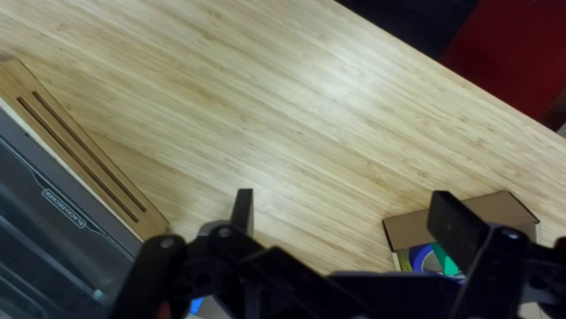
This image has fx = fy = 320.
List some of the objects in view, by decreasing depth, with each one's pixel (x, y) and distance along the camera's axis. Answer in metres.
- blue tape roll: [418, 254], 0.484 m
- blue object: [418, 254], 0.484 m
- cardboard box: [404, 232], 0.449 m
- wooden board: [337, 127], 0.433 m
- wooden board: [26, 100], 0.406 m

